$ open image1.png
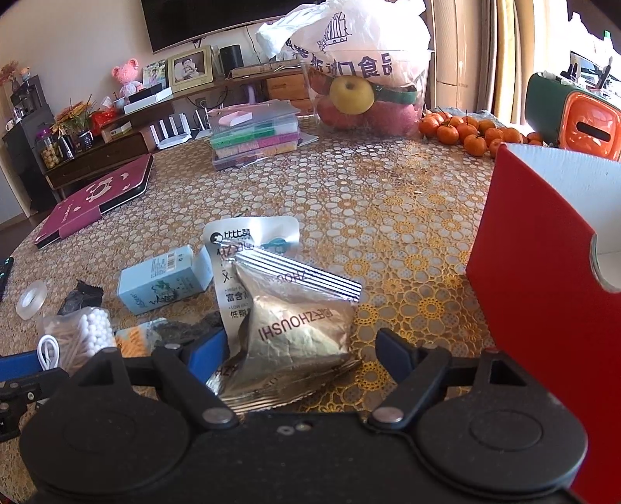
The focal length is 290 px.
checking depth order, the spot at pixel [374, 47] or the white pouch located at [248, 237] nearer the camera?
white pouch located at [248, 237]
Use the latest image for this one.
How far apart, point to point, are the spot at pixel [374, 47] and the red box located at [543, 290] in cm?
35.1
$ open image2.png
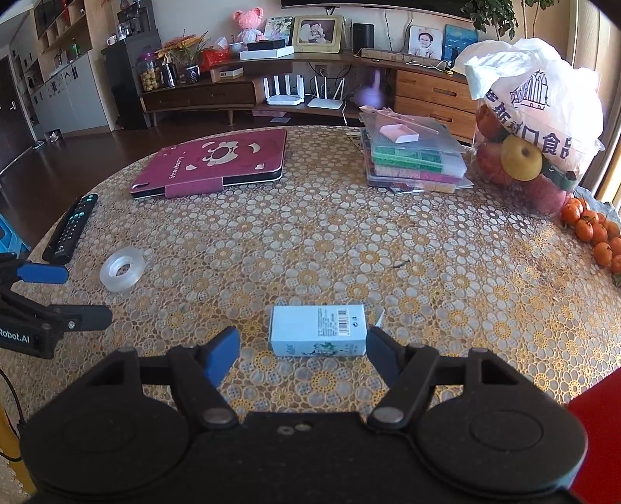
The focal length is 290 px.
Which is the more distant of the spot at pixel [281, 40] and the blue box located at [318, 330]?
spot at pixel [281, 40]
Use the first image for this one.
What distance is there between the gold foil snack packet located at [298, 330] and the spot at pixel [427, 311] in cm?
9.8
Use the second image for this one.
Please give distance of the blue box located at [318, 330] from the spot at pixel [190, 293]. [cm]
14.2
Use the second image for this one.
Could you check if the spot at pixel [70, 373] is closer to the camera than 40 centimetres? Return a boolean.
true
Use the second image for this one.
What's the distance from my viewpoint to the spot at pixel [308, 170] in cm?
41.0
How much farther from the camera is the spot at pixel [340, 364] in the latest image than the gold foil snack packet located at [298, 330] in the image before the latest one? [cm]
7.1
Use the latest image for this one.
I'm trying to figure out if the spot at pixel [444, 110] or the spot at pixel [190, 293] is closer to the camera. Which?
spot at pixel [190, 293]
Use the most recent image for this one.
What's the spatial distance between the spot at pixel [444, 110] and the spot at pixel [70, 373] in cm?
162.1
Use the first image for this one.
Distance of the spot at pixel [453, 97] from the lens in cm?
120.6
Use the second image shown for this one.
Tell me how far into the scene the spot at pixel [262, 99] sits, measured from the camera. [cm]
162.7
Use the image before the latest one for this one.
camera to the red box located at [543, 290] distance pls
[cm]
10.7
